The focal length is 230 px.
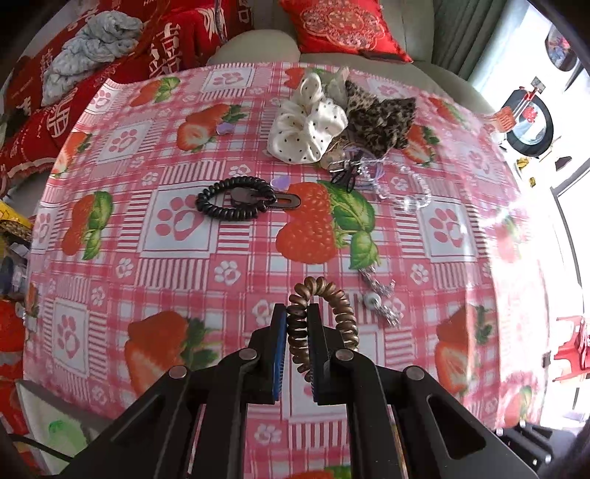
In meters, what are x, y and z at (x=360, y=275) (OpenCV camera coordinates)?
(0.048, 0.018, 0.171)

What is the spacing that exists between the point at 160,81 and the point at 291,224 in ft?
1.195

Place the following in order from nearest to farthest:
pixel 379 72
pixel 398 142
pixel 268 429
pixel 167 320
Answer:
pixel 268 429, pixel 167 320, pixel 398 142, pixel 379 72

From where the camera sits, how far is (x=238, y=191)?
0.578 ft

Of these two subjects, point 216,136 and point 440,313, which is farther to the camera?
point 216,136

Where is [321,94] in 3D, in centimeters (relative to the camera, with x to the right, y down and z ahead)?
(2.3, -15.4, 18.3)

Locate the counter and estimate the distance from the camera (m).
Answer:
(177, 228), 0.171 m

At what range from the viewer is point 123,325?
0.139m

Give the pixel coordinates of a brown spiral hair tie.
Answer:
[325,316]

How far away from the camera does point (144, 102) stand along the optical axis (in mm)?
235

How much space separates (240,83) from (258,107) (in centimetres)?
8.1

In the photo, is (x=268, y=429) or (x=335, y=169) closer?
(x=268, y=429)

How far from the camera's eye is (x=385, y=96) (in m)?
0.270

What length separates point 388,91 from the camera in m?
0.277

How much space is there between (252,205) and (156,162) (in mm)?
131

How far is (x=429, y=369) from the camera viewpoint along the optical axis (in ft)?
0.483

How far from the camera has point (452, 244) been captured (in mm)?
188

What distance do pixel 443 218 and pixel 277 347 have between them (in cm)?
20.8

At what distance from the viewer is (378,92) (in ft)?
0.892
